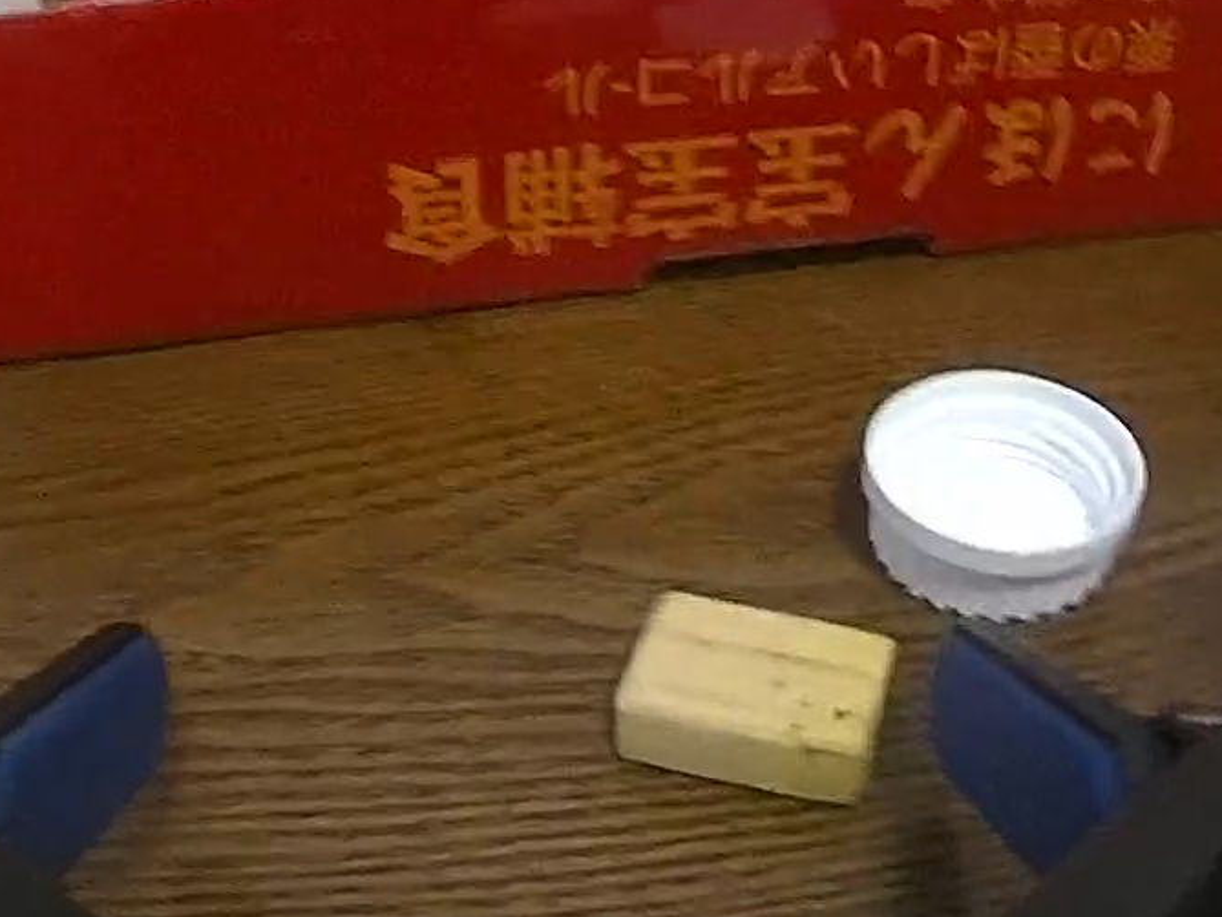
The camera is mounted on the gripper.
Which way in the image would the small pale yellow block located at column 729, row 695 need to slide to cover the white bottle cap located at column 1003, row 488, left or right? right
With col = int(2 * x / width), which index would the white bottle cap located at column 1003, row 488 get, column 1 or column 0? column 1
Ranked by vertical place in the image, with rank 1 nearest the top edge, which of the small pale yellow block located at column 729, row 695 or the white bottle cap located at column 1003, row 488 has the lower-numbered rank? the white bottle cap
With pixel columns counted from the left edge, is the red cardboard box located at column 384, row 134's column minus the centre column negative or positive? negative
